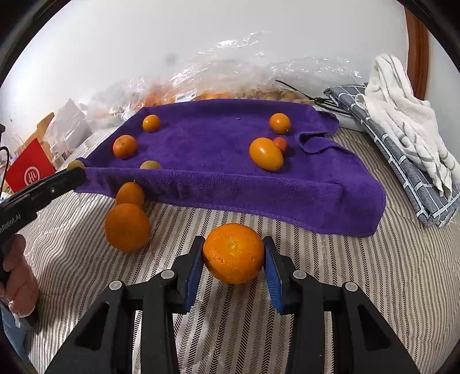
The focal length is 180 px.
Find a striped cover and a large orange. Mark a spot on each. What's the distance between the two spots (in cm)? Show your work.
Striped cover: at (359, 273), depth: about 10.7 cm
Large orange: at (233, 253), depth: about 9.5 cm
Gap across the image: about 10.7 cm
Depth gap = 10.7 - 9.5 = 1.2 cm
Distance = sqrt(gap across the image^2 + depth gap^2) = sqrt(10.7^2 + 1.2^2) = 10.8 cm
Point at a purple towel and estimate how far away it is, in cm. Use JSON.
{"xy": [218, 161], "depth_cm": 20.7}
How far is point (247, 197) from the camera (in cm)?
14.6
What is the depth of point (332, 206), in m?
0.125
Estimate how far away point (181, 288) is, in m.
0.070
